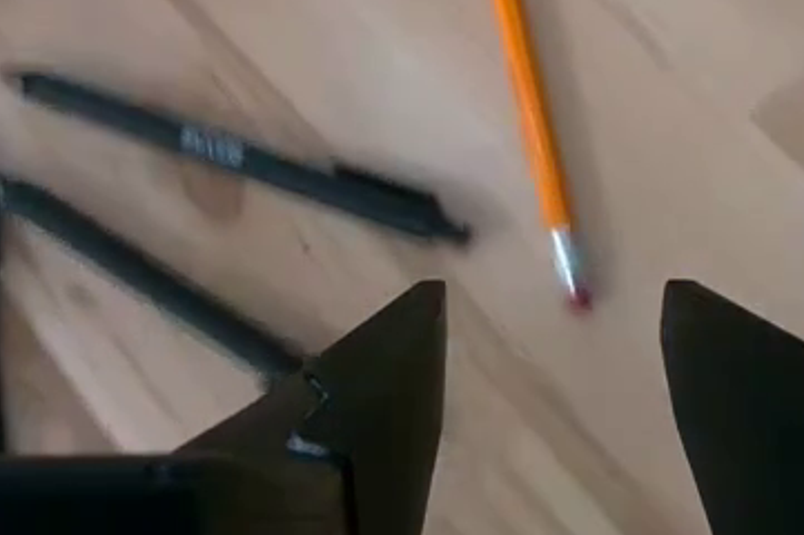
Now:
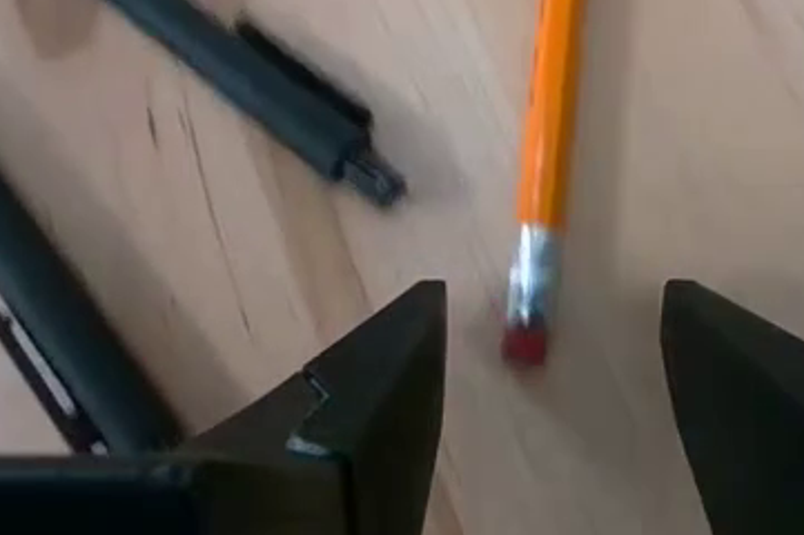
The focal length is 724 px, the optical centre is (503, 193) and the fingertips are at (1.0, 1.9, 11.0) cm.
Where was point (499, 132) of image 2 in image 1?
[517, 177]
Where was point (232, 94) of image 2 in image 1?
[349, 208]
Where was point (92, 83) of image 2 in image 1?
[258, 233]
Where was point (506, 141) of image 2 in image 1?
[523, 181]
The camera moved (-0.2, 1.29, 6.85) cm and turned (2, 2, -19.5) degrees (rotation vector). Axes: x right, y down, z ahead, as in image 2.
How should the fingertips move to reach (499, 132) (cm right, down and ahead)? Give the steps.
Same point in image 1: (517, 177)
Lens distortion: small
With the camera's turn undone = (517, 177) rotated by (-2, -2, 19.5) degrees = (492, 203)
Shift in y = 203 − 132 = 71 px
Pixels from centre = 203 − 193 = 10 px
Depth = (focal length × move down − pixels from centre × move ahead) ÷ shift = (724 × 1.29 − 10 × 6.85) ÷ 71 = (933.96 − 68.5) ÷ 71 = 865.46 ÷ 71 = 12.2 cm
Right of the camera = (x − centre x) × depth ÷ focal length = (499 − 503) × 12.2 ÷ 724 = -0.1 cm
Down from the camera = (y − centre y) × depth ÷ focal length = (132 − 193) × 12.2 ÷ 724 = -1.0 cm
Offset = (right, down, depth) − fingertips = (-0.1, -1.0, 12.2) − (1.0, 1.9, 11.0) = (-1.1, -2.9, 1.2) cm
Between the fingers? no
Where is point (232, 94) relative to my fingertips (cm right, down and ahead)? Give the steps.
Same point in image 1: (349, 208)
Lens distortion: small
With the camera's turn undone = (349, 208) rotated by (-2, -2, 19.5) degrees = (322, 176)
Shift in x = 322 − 232 = 90 px
Pixels from centre = 322 − 503 = -181 px
Depth = (focal length × move right − pixels from centre × move ahead) ÷ shift = (724 × (-0.2) − (-181) × 6.85) ÷ 90 = (-144.8 − (-1239.85)) ÷ 90 = 1095.05 ÷ 90 = 12.2 cm
Right of the camera = (x − centre x) × depth ÷ focal length = (232 − 503) × 12.2 ÷ 724 = -4.6 cm
Down from the camera = (y − centre y) × depth ÷ focal length = (94 − 193) × 12.2 ÷ 724 = -1.7 cm
Offset = (right, down, depth) − fingertips = (-4.6, -1.7, 12.2) − (1.0, 1.9, 11.0) = (-5.6, -3.6, 1.2) cm
Between the fingers? no
